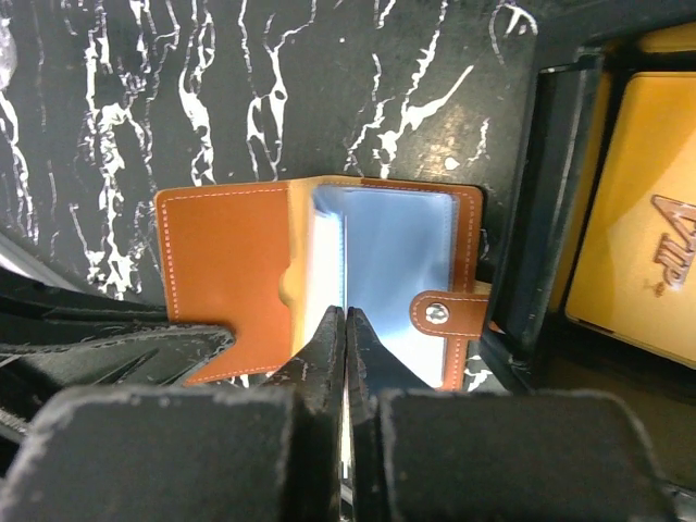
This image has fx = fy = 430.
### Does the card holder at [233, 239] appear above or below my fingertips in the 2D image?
above

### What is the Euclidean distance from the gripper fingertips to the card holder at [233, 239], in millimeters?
about 73 millimeters

